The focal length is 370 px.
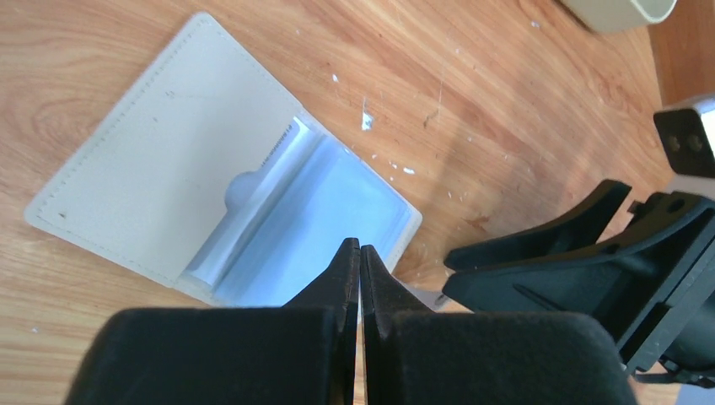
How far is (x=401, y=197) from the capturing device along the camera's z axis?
0.217 meters

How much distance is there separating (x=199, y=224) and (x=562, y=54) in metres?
0.290

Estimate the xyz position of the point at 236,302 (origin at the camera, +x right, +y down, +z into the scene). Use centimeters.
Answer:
(-6.2, 4.6, 17.5)

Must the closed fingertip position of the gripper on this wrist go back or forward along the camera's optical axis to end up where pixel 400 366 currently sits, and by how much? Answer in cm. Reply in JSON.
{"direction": "back", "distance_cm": 11.7}

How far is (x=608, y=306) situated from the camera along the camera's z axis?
0.176 meters

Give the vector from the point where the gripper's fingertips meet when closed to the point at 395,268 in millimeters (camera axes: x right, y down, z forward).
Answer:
(21, 21, 80)

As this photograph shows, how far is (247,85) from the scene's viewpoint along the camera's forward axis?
164 millimetres

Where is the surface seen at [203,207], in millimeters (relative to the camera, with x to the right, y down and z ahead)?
(-71, 0, 160)

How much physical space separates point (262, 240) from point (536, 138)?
222mm

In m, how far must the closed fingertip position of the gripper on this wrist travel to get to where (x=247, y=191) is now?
0.063

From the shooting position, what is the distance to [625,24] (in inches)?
10.63

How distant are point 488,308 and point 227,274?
5.26 inches

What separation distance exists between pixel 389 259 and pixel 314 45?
0.124 meters

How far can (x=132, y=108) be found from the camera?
144mm

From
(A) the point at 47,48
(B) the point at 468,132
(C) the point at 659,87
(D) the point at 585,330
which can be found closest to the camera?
(D) the point at 585,330

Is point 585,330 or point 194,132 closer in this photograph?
point 585,330

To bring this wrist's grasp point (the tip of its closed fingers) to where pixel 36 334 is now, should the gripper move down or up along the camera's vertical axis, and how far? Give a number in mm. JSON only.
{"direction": "down", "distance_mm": 33}

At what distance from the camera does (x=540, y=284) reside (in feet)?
0.597

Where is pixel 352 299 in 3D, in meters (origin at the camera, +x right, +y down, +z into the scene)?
(-0.003, 0.023, 0.088)

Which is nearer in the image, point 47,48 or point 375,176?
point 47,48

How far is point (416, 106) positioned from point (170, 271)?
0.159m

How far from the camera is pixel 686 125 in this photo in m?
0.191

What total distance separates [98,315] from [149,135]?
7.9 centimetres

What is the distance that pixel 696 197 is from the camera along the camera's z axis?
15.4 cm

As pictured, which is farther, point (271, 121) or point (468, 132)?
point (468, 132)

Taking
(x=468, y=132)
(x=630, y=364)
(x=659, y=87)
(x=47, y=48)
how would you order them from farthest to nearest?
1. (x=659, y=87)
2. (x=468, y=132)
3. (x=630, y=364)
4. (x=47, y=48)

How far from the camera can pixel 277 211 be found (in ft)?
0.589
